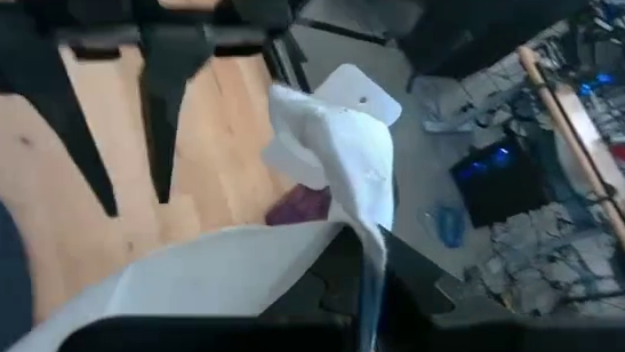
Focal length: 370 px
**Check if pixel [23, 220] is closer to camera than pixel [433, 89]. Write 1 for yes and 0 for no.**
1

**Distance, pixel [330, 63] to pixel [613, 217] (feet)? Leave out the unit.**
5.6

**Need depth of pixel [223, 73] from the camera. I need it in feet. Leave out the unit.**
1.7

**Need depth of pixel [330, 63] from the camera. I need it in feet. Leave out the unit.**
7.2

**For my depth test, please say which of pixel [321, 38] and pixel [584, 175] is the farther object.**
pixel [321, 38]

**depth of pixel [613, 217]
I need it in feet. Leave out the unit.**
5.8

